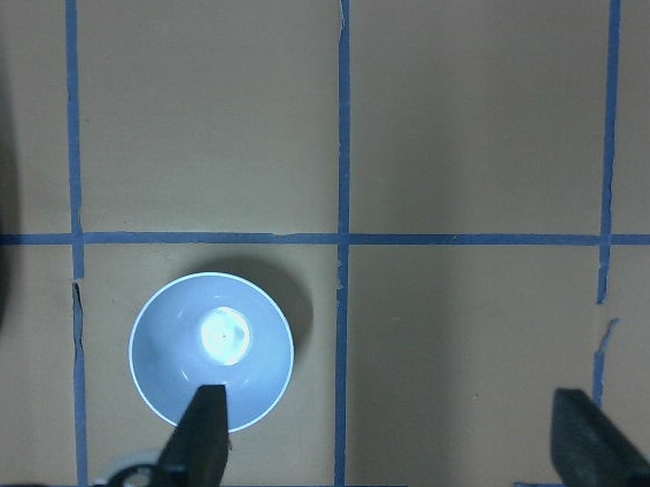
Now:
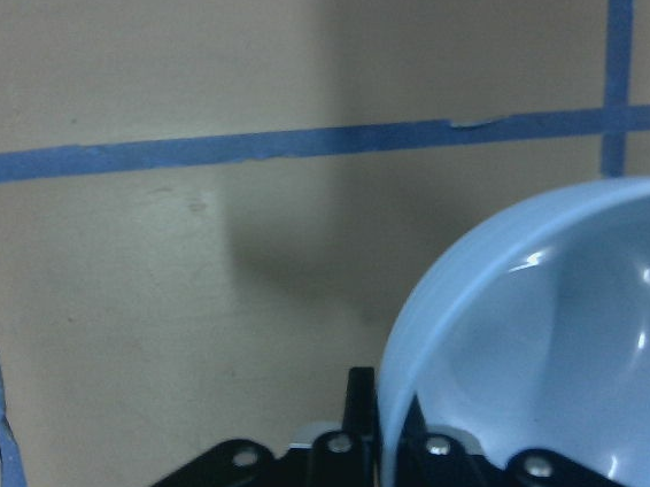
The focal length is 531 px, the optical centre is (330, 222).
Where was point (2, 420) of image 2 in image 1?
[79, 341]
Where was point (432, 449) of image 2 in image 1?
moved
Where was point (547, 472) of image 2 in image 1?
on the gripper
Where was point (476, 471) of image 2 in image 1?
on the gripper
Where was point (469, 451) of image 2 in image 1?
on the gripper
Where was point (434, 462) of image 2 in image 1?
on the gripper
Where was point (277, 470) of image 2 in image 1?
on the gripper
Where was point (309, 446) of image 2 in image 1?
on the gripper
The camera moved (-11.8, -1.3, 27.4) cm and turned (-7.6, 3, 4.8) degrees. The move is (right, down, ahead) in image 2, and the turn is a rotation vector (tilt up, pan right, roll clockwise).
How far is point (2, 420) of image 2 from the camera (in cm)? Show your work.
In image 1: (79, 341)
Lens distortion: small
Corrected for the turn = (79, 341) rotated by (7.6, -3, -4.8) degrees = (59, 293)
Parallax in y = 293 - 420 = -127 px
Pixels from centre = 293 - 222 = 71 px
Depth = (focal length * move down - pixels from centre * move ahead) / parallax = (531 * (-1.3) - 71 * 27.4) / (-127) = (-690.3 - 1945.4) / (-127) = -2635.7 / (-127) = 20.8 cm
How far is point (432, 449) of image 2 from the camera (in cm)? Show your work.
In image 1: it moved, so can't triangulate
Estimated depth ~ 11.1 cm
